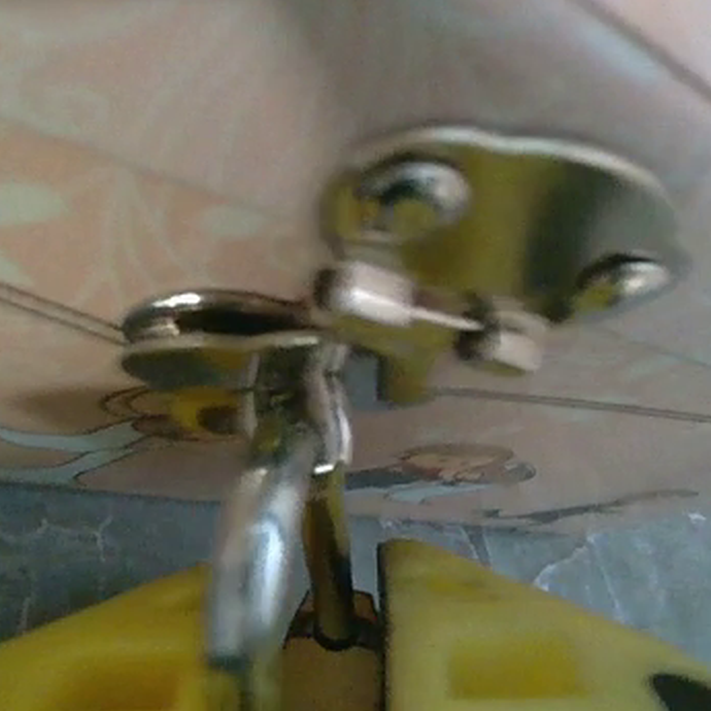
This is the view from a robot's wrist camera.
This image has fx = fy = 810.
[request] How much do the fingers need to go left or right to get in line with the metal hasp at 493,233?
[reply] Right: 1.1 cm.
